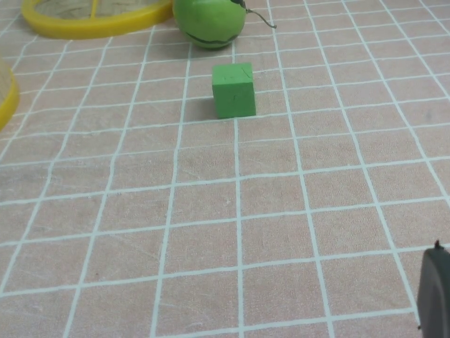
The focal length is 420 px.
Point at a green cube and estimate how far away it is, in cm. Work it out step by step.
Position in the image: (233, 90)
Endpoints: (231, 64), (235, 117)
Span in pixels = √((235 - 231)² + (117 - 64)²) = 53 px
Actual span ≈ 4.6 cm
Distance from the camera = focal length × actual span / span in pixels = 420 × 4.6 / 53 = 36.5 cm
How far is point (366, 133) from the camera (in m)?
0.35
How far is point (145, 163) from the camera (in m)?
0.34
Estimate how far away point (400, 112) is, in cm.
36.7
